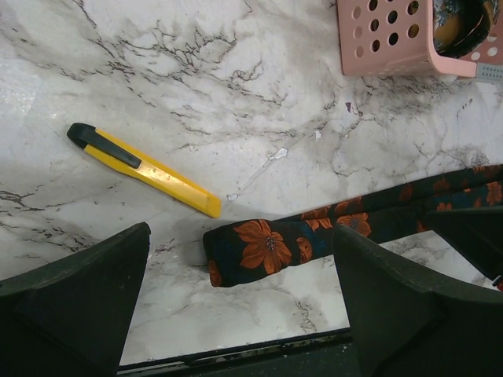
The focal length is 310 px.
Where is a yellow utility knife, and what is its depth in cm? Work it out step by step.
Position in the image: (118, 155)
Edge pixels: (69, 128), (220, 212)
Apparent size = √((220 − 69)² + (212 − 128)²) = 173 px
Actual size ≈ 10.2 cm
Depth = focal length × actual size ÷ apparent size = 310 × 10.2 ÷ 173 = 18.3 cm
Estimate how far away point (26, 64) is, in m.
0.156
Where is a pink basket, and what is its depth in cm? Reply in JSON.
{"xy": [387, 41], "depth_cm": 22.5}
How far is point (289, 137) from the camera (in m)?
0.247
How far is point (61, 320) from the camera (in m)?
0.081
